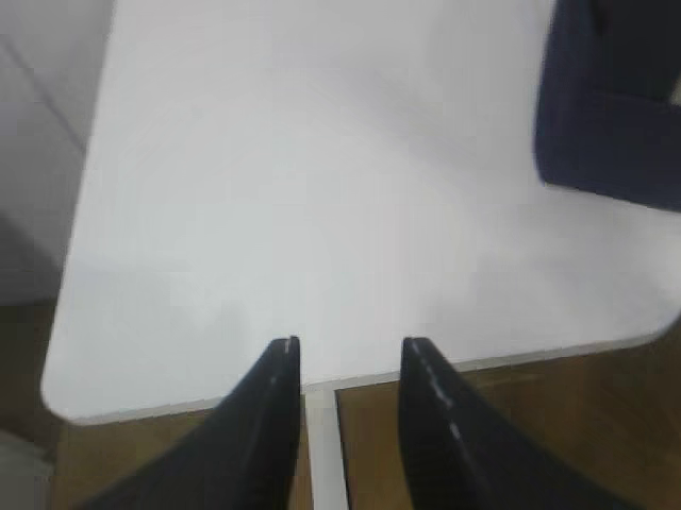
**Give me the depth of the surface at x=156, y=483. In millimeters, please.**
around 65 millimeters

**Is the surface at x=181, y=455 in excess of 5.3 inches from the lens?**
no

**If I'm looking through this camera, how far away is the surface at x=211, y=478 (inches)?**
around 2.6 inches

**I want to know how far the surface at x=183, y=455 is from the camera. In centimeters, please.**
around 7.3 centimeters

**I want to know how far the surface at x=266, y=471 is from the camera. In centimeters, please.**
around 7.7 centimeters

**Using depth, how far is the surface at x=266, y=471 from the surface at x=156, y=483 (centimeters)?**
around 1.7 centimeters

